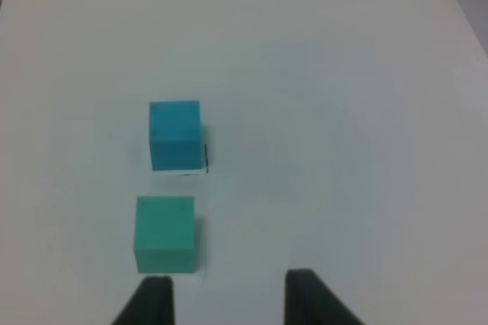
Distance the end effector must still advance to draw level with the blue cube near (175,135), in inches? Digits only. -> 11.3
Am I, at my fingertips, closer than 4 inches to the teal-green cube near (164,237)? Return a boolean. -> false
In order to align with the blue cube near (175,135), should the arm translate left or right? -> left
